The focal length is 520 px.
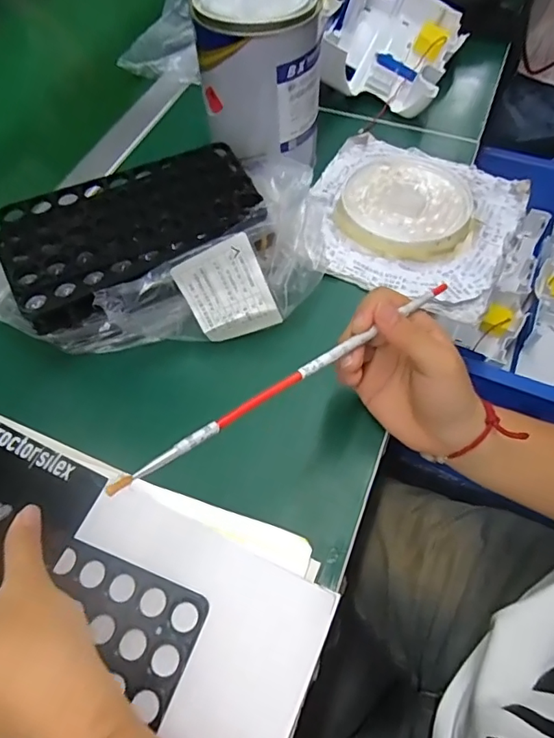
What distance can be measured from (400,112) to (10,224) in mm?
423

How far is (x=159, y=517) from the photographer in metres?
0.34

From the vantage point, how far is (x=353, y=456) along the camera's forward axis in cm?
37.0

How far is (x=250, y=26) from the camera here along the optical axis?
0.39 meters

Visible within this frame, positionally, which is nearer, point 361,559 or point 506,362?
point 361,559

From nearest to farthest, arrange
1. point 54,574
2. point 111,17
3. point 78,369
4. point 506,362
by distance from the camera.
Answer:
point 54,574, point 78,369, point 506,362, point 111,17

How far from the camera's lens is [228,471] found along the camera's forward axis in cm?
36.5

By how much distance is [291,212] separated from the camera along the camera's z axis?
1.339 feet

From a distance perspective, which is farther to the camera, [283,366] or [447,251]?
[447,251]

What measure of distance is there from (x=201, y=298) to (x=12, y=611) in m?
0.23

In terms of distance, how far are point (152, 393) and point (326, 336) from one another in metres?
0.15

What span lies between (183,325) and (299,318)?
0.10 meters

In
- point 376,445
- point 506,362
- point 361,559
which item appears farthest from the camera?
point 506,362

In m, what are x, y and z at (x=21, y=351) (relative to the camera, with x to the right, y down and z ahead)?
(-0.207, -0.014, 0.418)

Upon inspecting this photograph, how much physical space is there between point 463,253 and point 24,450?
15.53 inches

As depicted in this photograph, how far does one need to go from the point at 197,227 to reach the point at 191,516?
213 mm

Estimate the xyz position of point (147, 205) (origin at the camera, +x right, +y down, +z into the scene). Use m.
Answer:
(-0.102, -0.129, 0.405)

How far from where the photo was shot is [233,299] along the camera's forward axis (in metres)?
0.39

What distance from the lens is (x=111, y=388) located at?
405 mm

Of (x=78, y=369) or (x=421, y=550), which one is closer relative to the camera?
(x=78, y=369)

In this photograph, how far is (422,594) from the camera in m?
0.48

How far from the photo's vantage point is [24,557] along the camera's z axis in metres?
0.28

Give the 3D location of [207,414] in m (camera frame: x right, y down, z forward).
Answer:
(-0.054, 0.035, 0.401)
